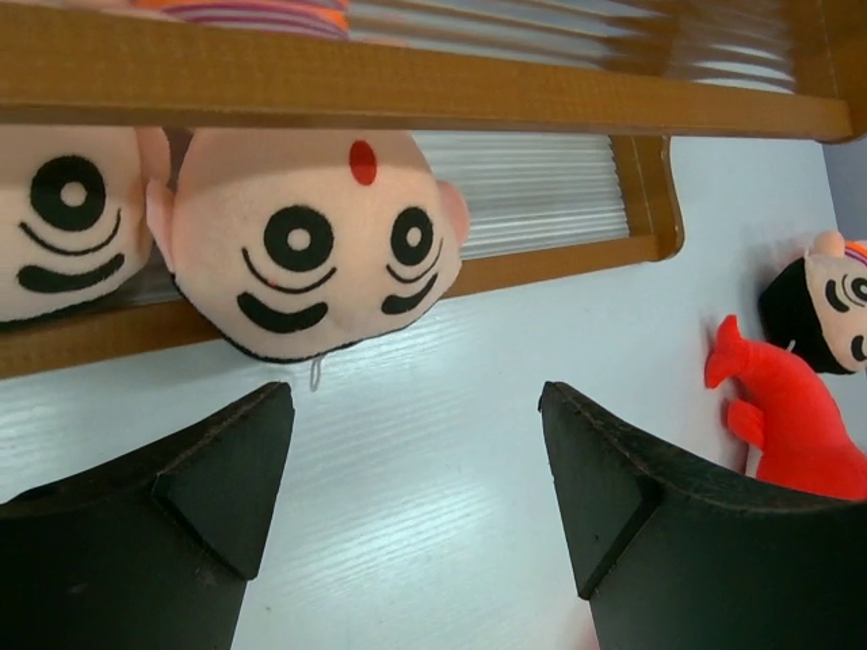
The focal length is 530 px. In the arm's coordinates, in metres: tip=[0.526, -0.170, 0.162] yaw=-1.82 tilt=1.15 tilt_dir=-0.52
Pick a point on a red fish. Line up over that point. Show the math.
Red fish: at (790, 419)
Spot straight below the gripper: (283, 410)
Gap right in the picture ≈ 0.404 m
Gap up in the picture ≈ -0.002 m
Picture right, in the arm's axes = (cos(yaw), sin(yaw)) = (cos(-1.82), sin(-1.82)) = (-0.247, -0.969)
Picture up, in the arm's axes = (-sin(yaw), cos(yaw)) = (0.969, -0.247)
Move = gap right × picture right + gap up × picture up = 0.404 × (-0.247, -0.969) + (-0.002) × (0.969, -0.247) = (-0.102, -0.391) m
New position = tip + move = (0.526, -0.170) + (-0.102, -0.391) = (0.424, -0.561) m
Length of the move = √((-0.102)² + (-0.391)²) = 0.404 m
Lined up to begin with (within 0.02 m)? 0.404 ≥ 0.02, so no
